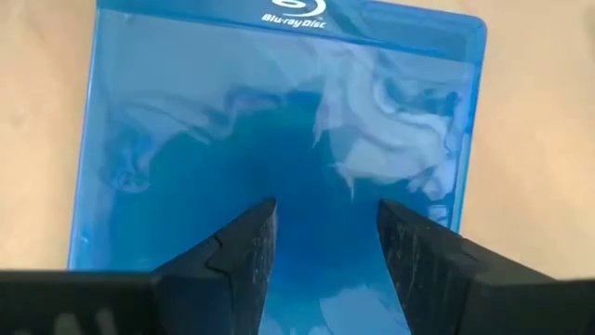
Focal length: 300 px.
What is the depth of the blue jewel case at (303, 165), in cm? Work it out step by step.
Actual size ≈ 12.8 cm
Opposite edges: (82, 140), (464, 184)
Size in pixels = √((464 - 82)² + (184 - 140)²) = 385 px
Distance = focal length · actual size / size in pixels = 300 · 12.8 / 385 = 10.0 cm
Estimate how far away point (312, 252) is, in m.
0.103
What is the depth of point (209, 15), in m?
0.100
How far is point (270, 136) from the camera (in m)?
0.103
